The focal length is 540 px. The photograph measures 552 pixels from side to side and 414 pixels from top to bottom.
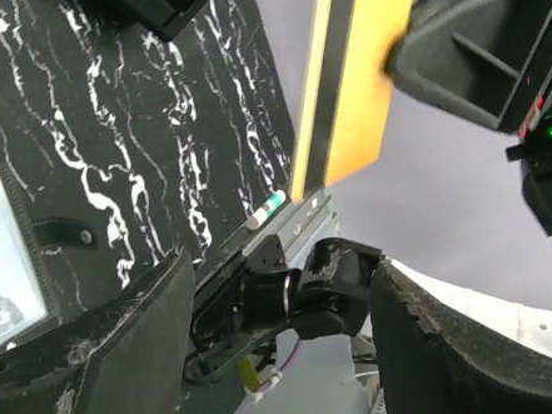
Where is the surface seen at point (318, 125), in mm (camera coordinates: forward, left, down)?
(176, -14, -26)

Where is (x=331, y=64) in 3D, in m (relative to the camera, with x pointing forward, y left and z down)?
(0.165, -0.017, -0.044)

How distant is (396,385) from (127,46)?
0.42m

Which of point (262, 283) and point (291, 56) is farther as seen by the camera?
point (291, 56)

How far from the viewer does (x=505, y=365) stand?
7.5 centimetres

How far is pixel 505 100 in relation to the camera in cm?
23.3

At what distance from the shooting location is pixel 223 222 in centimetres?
57.0

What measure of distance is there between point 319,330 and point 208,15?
35.4 cm

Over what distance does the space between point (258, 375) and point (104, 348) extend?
52.4 centimetres

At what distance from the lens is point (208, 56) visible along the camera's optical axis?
0.58m

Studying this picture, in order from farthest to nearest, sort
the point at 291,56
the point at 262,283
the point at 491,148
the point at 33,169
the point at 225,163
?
the point at 291,56 > the point at 491,148 > the point at 225,163 > the point at 262,283 > the point at 33,169

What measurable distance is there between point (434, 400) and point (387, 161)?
700mm

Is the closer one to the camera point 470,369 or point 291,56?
point 470,369

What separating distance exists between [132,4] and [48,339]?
39.0cm

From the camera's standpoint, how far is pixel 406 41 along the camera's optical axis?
0.594ft

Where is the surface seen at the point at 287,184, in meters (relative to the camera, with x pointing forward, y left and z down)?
(0.713, -0.015, -0.030)

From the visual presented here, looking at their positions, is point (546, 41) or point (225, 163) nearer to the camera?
point (546, 41)

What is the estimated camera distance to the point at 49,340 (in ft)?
0.30

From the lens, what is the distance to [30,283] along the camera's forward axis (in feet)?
1.11

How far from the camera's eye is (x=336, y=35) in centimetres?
16.0

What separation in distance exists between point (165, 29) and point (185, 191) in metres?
0.15

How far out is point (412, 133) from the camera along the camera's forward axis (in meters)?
0.73

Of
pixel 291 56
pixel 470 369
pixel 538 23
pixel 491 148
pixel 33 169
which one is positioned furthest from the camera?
pixel 291 56
